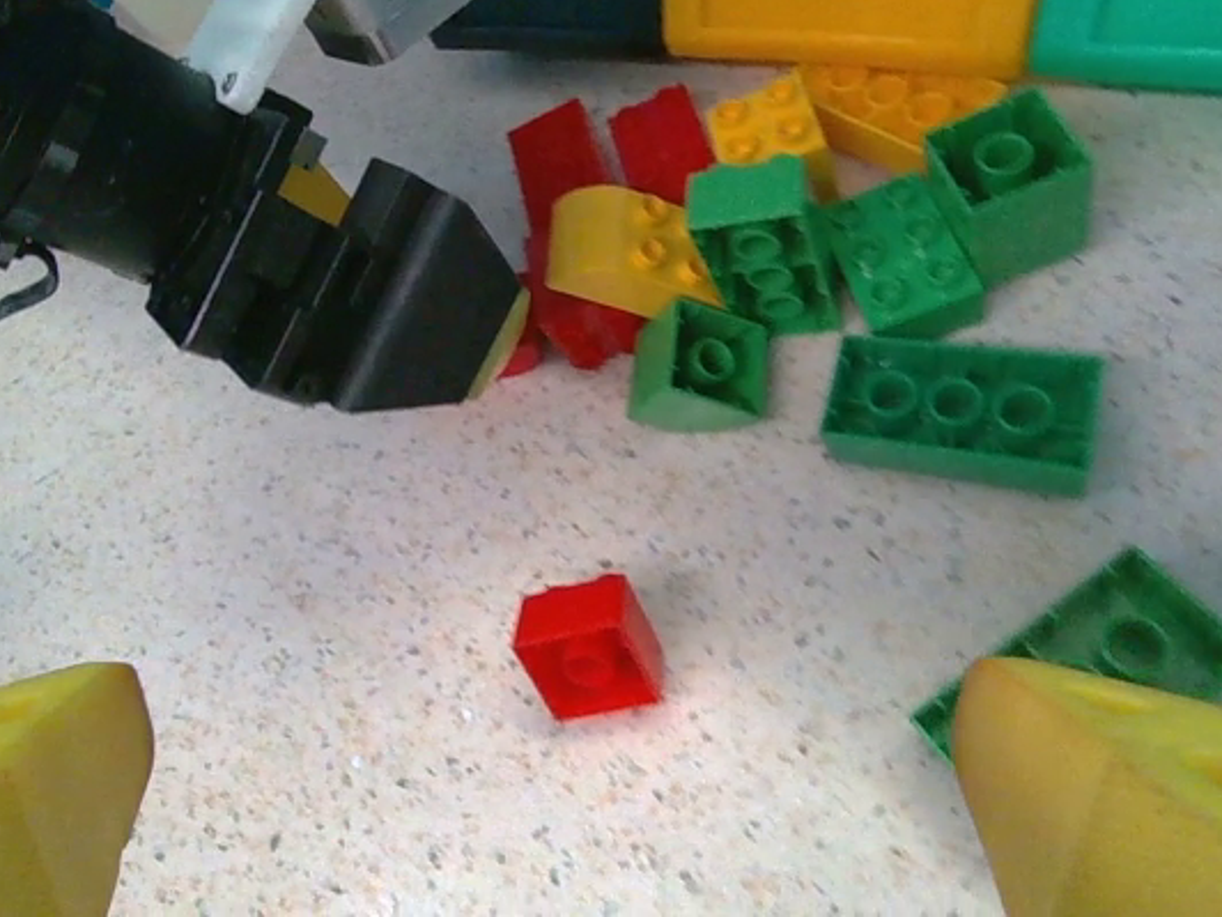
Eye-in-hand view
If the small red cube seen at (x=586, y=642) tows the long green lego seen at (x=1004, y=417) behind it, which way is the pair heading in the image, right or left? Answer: left
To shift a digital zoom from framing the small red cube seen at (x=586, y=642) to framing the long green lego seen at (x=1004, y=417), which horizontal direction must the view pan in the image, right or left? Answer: right
